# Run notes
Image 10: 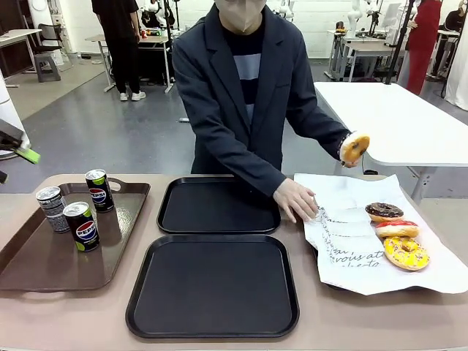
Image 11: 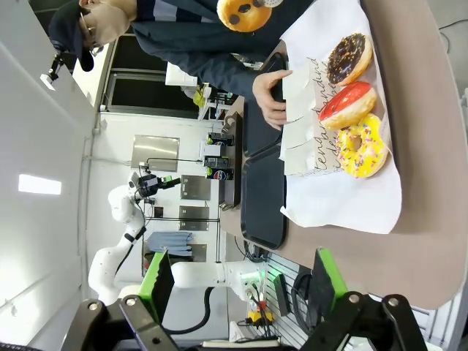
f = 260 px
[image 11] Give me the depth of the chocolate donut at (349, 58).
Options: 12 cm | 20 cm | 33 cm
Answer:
33 cm
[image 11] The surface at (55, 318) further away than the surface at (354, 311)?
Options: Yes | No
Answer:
Yes
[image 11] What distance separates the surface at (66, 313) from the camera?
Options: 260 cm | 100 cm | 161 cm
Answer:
260 cm
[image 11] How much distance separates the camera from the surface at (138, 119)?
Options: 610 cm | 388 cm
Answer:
388 cm
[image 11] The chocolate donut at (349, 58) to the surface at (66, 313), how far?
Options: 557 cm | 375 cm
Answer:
375 cm
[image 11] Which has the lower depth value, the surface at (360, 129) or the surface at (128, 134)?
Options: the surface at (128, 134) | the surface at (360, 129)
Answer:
the surface at (360, 129)
